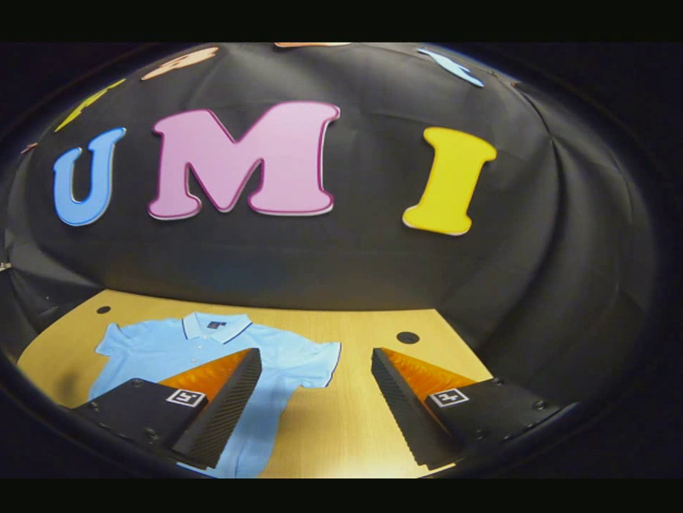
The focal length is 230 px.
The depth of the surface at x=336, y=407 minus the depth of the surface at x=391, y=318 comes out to -28.9 cm.
